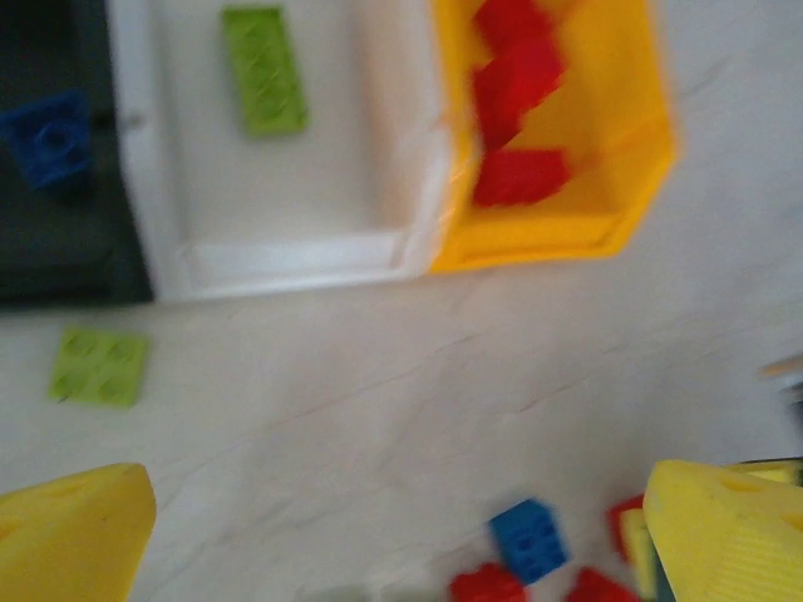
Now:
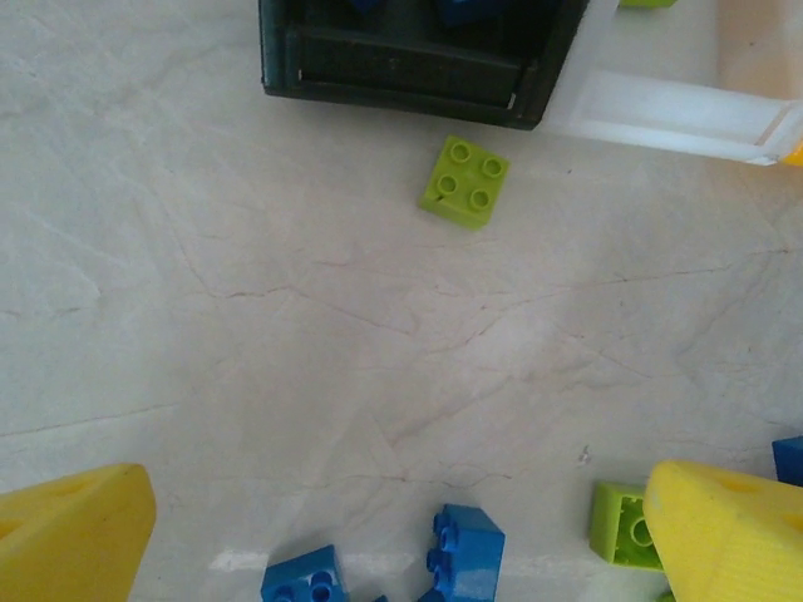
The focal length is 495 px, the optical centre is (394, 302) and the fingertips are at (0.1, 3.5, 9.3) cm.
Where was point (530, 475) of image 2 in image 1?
out of view
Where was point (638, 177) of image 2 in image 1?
[306, 310]
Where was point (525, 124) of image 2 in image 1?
[142, 303]
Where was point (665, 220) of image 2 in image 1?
[344, 341]
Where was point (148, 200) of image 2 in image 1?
out of view
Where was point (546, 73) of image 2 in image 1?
[128, 260]
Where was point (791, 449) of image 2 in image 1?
[510, 520]
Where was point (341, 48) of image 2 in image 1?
out of view
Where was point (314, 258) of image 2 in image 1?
out of view
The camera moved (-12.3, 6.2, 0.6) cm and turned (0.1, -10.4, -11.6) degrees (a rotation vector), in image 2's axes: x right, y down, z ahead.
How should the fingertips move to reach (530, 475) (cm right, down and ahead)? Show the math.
Same point in image 1: out of view, so can't triangulate
Depth ≈ 23.5 cm
Right of the camera = (x - centre x) × depth / focal length = (530 - 394) × 23.5 / 495 = 6.5 cm
Down from the camera = (y - centre y) × depth / focal length = (475 - 302) × 23.5 / 495 = 8.2 cm
From the fingertips = (right, down, depth) - fingertips = (6.5, 8.2, 23.5) - (0.1, 3.5, 9.3) = (6.4, 4.7, 14.2) cm
If I closed now, would that point be between the fingertips? no
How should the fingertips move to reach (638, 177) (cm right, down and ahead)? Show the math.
Same point in image 1: (306, 310)
Lens distortion: small
Corrected for the turn = (306, 310) rotated by (-0.1, 10.4, 11.6) degrees = (396, 302)
Parallax in x = 396 - 638 = -242 px
Pixels from centre = 396 - 394 = 2 px
Depth = (focal length × move right - pixels from centre × move ahead) / parallax = (495 × (-12.3) - 2 × 0.6) / (-242) = (-6088.5 - 1.2) / (-242) = -6089.7 / (-242) = 25.2 cm
Right of the camera ≈ 12.6 cm
Down from the camera ≈ -6.5 cm
From the fingertips = (right, down, depth) - fingertips = (12.6, -6.5, 25.2) - (0.1, 3.5, 9.3) = (12.5, -10.0, 15.9) cm
If I closed now, would that point be between the fingertips? no
